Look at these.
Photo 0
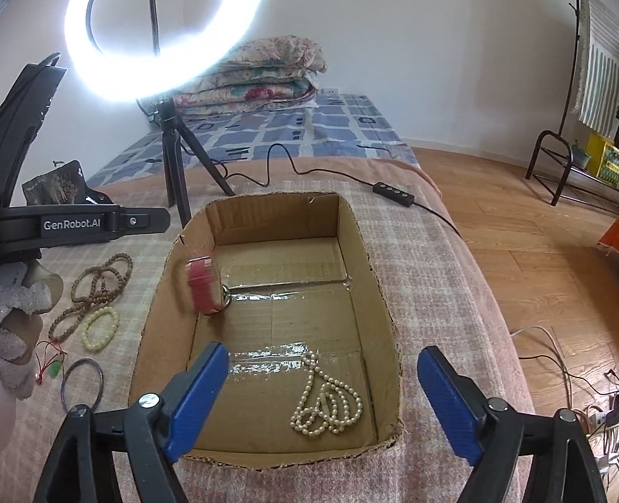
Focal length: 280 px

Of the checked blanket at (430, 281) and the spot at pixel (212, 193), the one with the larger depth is the spot at pixel (212, 193).
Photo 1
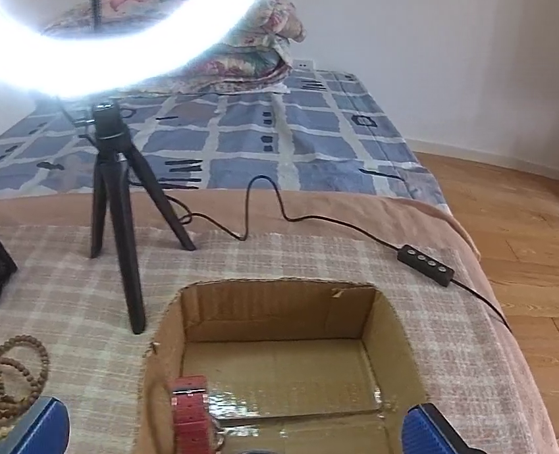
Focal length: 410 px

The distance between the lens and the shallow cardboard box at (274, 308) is 32.2 centimetres.
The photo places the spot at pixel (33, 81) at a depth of 25.5 centimetres.
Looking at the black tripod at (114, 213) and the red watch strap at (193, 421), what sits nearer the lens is the red watch strap.
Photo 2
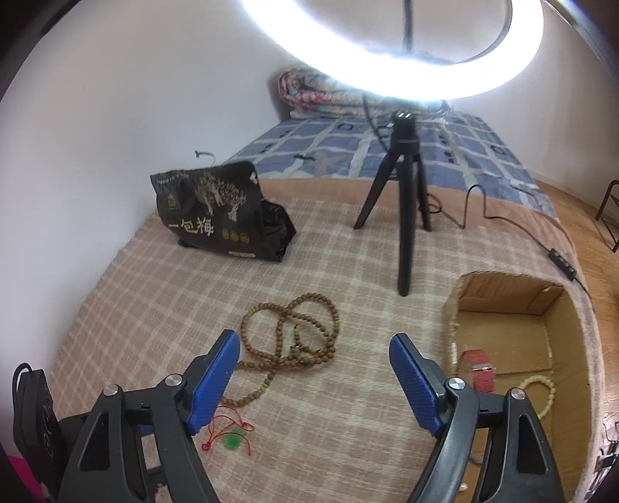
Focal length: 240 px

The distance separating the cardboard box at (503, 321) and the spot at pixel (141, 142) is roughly 77.9 centimetres.
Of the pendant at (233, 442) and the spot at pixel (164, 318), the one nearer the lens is the pendant at (233, 442).
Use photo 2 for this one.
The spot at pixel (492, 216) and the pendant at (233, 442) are 50.6 centimetres apart.
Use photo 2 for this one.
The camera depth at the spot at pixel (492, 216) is 32.9 centimetres.
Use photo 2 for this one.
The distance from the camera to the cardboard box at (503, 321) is 20.7 centimetres.
